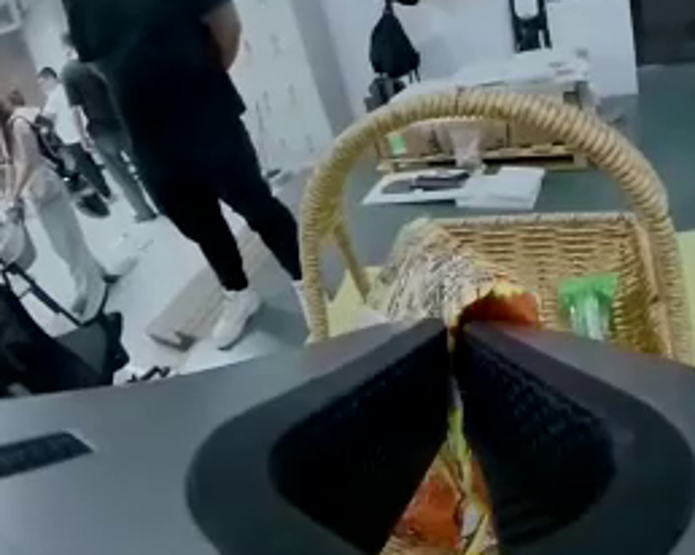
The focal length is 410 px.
- Depth estimate for pixel [329, 273], please. Give it in feet.
- 6.5 feet
- Depth estimate for pixel [268, 92], please. Give it in feet.
- 10.5 feet
- Depth estimate for pixel [257, 119], please. Give it in feet.
- 11.3 feet
